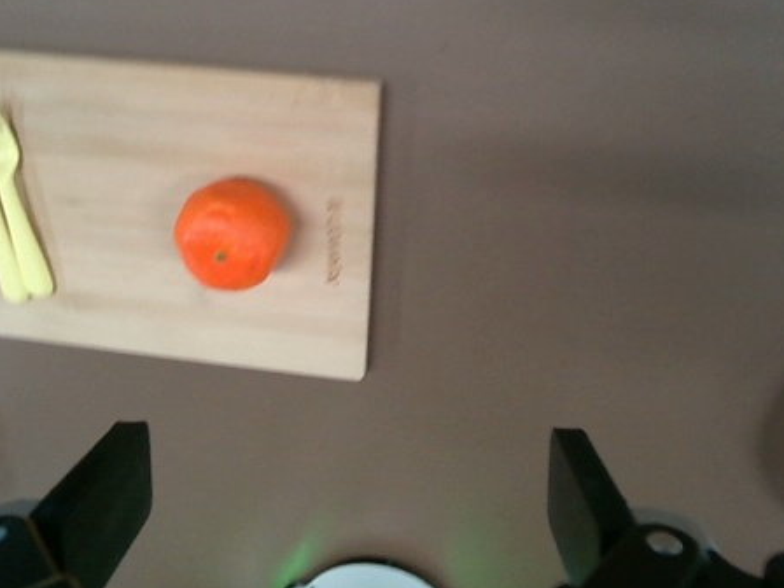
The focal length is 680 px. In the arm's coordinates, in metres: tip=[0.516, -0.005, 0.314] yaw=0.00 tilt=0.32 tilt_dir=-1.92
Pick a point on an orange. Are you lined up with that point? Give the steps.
Orange: pixel (233, 233)
Where the gripper would land: (429, 123)
Error right in the picture ≈ -0.122 m
Error up in the picture ≈ -0.058 m
Picture right, in the arm's axes = (cos(yaw), sin(yaw)) = (cos(0.00), sin(0.00)) = (1.000, 0.000)
Picture up, in the arm's axes = (-sin(yaw), cos(yaw)) = (0.000, 1.000)
Move = error right × picture right + error up × picture up = -0.122 × (1.000, 0.000) + (-0.058) × (0.000, 1.000) = (-0.122, -0.058) m
Goal = tip + move = (0.516, -0.005) + (-0.122, -0.058) = (0.394, -0.063) m
Distance to move = √((-0.122)² + (-0.058)²) = 0.135 m
Lined up (within 0.02 m)? 0.135 ≥ 0.02, so no
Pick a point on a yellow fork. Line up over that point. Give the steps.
Yellow fork: pixel (25, 240)
Where the gripper would land: (429, 123)
Error right in the picture ≈ -0.306 m
Error up in the picture ≈ -0.091 m
Picture right, in the arm's axes = (cos(yaw), sin(yaw)) = (cos(0.00), sin(0.00)) = (1.000, 0.000)
Picture up, in the arm's axes = (-sin(yaw), cos(yaw)) = (0.000, 1.000)
Move = error right × picture right + error up × picture up = -0.306 × (1.000, 0.000) + (-0.091) × (0.000, 1.000) = (-0.306, -0.091) m
Goal = tip + move = (0.516, -0.005) + (-0.306, -0.091) = (0.210, -0.096) m
Distance to move = √((-0.306)² + (-0.091)²) = 0.319 m
Lined up already (within 0.02 m)? 0.319 ≥ 0.02, so no
